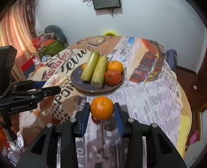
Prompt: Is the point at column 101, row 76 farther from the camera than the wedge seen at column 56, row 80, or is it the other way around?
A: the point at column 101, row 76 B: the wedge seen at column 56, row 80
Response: A

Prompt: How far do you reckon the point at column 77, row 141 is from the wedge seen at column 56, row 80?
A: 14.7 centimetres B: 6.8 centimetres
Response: A

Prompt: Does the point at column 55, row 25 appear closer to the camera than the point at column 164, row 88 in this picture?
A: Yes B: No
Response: B

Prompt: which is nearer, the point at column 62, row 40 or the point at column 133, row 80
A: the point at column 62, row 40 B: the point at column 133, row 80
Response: B

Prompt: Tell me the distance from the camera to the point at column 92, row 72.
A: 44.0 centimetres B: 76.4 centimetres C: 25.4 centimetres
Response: C

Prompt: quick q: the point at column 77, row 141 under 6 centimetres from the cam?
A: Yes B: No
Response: B

